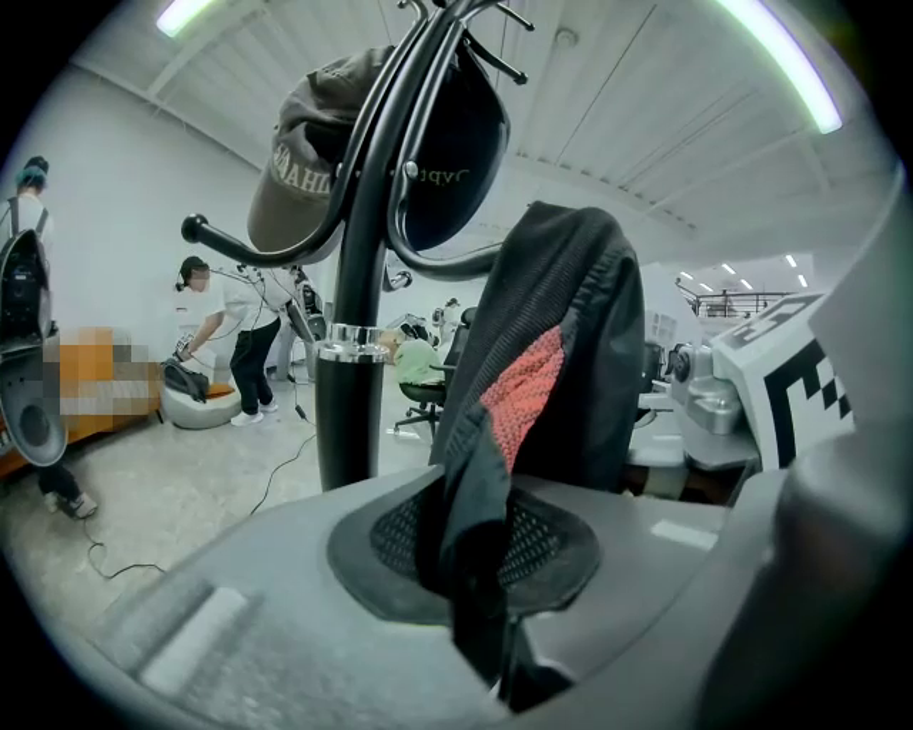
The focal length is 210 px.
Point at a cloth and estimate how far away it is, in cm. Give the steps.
Position in the image: (414, 358)
Edge pixels: (394, 362), (440, 362)
Size in pixels = 440 - 394 = 46 px
True size ≈ 41.0 cm
Distance from the camera = focal length × true size / size in pixels = 210 × 41.0 / 46 = 187.2 cm
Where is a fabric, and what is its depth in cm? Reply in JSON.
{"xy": [442, 206], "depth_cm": 12.9}
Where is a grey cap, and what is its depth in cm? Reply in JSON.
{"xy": [296, 204], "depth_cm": 15.0}
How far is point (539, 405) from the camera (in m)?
0.077
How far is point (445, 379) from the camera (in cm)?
163.5
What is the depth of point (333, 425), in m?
0.133
